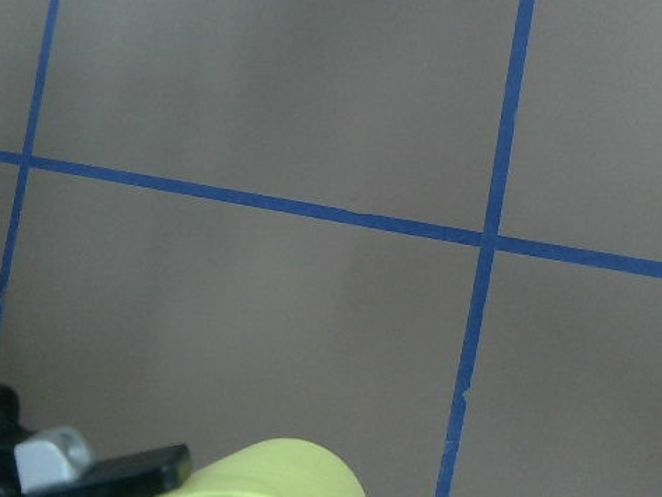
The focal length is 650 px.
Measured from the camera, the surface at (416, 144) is forty-four centimetres away.
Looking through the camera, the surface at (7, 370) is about fifty-six centimetres away.
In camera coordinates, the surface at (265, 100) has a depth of forty-eight centimetres.
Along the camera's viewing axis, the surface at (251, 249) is forty-nine centimetres out.
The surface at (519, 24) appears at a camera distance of forty-two centimetres.
